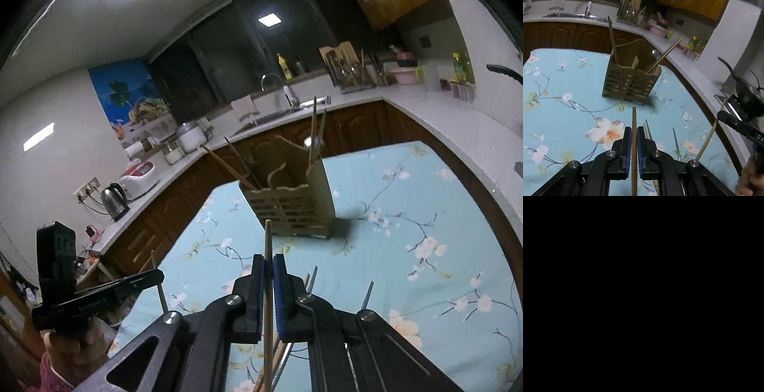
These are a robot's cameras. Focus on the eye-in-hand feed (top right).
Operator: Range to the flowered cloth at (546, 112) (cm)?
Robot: approx. 23.4cm
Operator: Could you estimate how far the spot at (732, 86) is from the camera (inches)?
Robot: approx. 32.6in
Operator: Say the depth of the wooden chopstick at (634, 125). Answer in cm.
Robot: approx. 13.1cm
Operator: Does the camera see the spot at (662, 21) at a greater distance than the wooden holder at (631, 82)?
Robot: yes
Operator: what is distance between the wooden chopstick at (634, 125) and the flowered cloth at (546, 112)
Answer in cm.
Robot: approx. 25.6cm
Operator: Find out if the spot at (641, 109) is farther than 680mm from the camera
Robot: no
